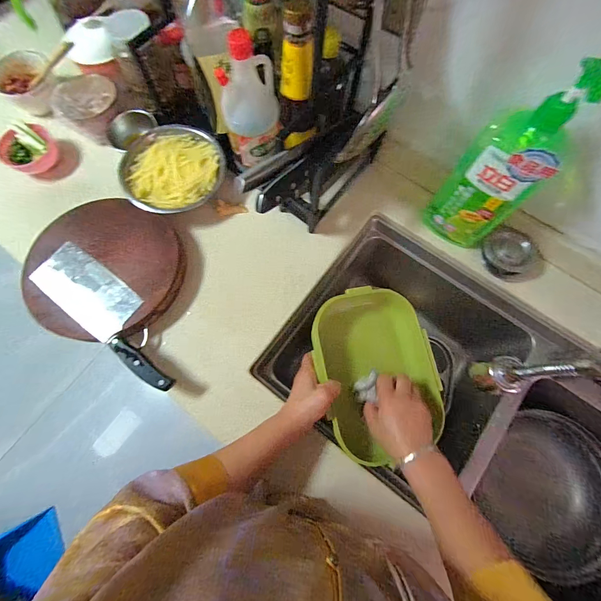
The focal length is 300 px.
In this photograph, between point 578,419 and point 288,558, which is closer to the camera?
point 288,558

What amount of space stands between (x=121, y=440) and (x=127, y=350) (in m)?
1.68

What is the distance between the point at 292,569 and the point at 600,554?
2.198 feet

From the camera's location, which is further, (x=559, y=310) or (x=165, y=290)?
(x=559, y=310)

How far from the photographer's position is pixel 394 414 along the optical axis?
0.42 meters

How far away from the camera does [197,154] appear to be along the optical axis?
0.56m

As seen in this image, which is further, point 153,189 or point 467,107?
point 153,189

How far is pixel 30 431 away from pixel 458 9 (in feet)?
6.60

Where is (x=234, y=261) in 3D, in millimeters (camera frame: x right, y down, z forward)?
(-124, -72, 551)

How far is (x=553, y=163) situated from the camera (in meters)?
0.37

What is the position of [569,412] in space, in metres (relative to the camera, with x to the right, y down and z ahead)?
(0.567, 0.238, 0.669)

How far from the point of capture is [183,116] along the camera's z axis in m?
0.62

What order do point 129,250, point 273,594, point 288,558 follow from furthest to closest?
point 129,250
point 288,558
point 273,594

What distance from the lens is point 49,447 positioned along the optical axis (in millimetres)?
1402

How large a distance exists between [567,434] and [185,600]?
79.3 cm

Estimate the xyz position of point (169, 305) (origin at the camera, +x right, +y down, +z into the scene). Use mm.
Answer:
(-226, 9, 509)

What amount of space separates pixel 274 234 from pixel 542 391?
27.21 inches

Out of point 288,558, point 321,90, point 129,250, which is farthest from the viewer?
point 129,250

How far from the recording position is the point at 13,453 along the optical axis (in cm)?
133.8

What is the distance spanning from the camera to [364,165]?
1.938ft

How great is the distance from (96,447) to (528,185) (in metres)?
2.05

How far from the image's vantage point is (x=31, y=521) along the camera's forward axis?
4.192 ft

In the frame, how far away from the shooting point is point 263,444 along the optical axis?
1.280 ft
